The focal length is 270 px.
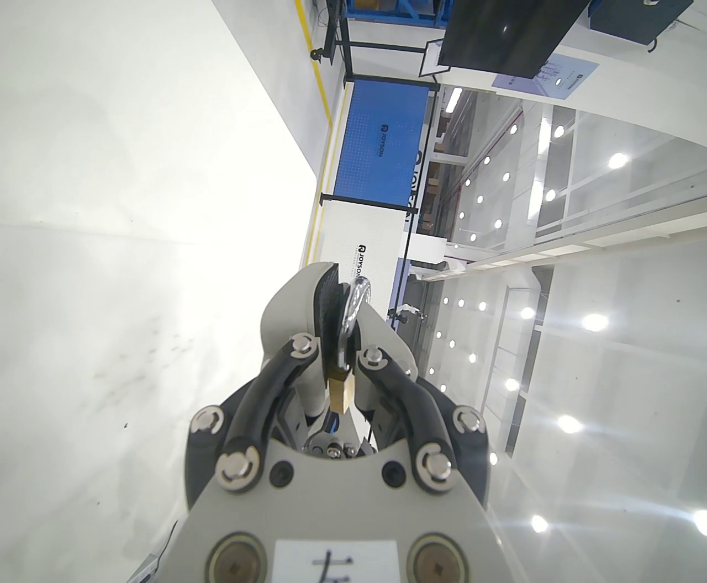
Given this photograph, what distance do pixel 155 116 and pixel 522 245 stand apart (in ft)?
19.856

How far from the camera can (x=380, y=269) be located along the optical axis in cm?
324.9

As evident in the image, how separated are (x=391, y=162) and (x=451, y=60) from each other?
45.98 inches

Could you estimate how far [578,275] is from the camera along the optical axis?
431.0cm

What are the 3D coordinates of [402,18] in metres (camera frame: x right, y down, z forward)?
(0.532, -2.477, 2.233)

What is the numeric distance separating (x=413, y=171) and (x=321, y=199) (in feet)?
3.799

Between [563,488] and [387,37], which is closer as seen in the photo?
[387,37]

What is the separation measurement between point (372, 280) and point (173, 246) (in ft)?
10.102

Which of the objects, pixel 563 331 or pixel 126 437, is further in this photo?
pixel 563 331

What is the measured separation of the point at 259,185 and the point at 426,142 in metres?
3.364

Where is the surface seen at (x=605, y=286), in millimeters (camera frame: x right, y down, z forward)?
(4099, -74, 3902)

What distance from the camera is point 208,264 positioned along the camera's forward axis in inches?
11.47

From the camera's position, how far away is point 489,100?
578.7cm

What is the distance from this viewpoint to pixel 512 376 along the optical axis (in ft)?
17.832

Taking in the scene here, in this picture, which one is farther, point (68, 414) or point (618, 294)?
point (618, 294)

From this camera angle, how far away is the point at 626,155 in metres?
3.458

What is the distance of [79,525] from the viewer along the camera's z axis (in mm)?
189

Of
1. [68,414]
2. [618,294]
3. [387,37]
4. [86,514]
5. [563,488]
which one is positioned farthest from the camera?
[563,488]

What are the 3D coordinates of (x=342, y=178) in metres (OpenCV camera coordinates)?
(-0.017, -1.401, 3.261)

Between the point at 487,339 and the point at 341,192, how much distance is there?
496.2 cm

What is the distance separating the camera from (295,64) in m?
1.808

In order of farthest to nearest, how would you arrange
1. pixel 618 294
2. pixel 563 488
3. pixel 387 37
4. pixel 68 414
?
1. pixel 563 488
2. pixel 618 294
3. pixel 387 37
4. pixel 68 414

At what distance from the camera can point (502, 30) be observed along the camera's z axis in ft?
5.610
